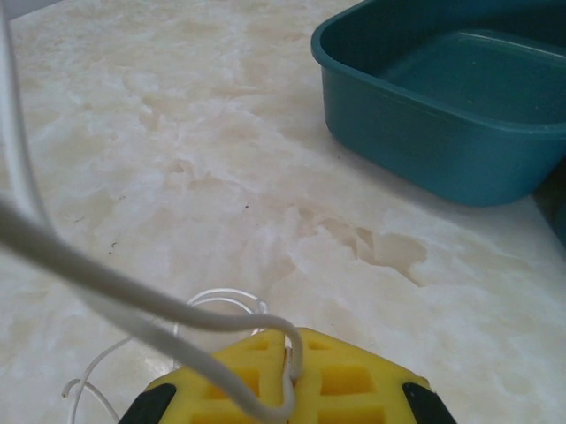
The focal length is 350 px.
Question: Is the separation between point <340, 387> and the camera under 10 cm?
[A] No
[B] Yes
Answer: B

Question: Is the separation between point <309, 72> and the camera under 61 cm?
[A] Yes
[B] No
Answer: A

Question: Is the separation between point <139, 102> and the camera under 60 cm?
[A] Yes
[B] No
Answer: A

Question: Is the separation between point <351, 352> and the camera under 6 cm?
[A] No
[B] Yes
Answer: A

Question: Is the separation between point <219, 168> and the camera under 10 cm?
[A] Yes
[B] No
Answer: B

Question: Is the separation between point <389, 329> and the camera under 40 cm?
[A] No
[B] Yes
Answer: B

